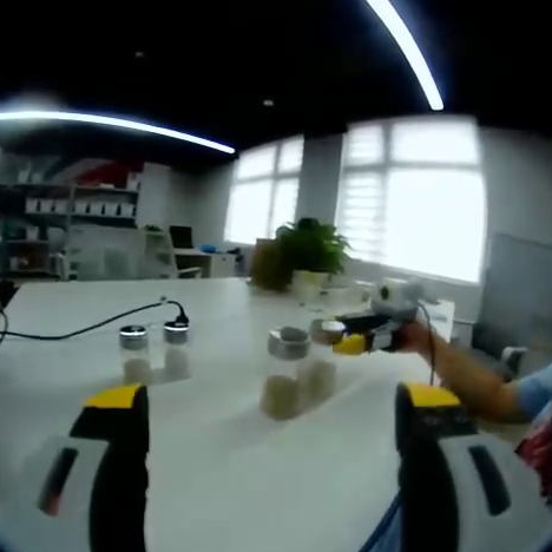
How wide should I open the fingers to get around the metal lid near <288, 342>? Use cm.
Around 5.1 cm.
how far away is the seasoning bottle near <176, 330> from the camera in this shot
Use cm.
Around 35.7 cm.
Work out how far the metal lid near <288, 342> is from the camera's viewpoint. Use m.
Around 0.289 m.
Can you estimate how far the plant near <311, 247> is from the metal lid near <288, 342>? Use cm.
Around 82.9 cm.
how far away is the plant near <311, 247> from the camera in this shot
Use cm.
Around 107.3 cm.
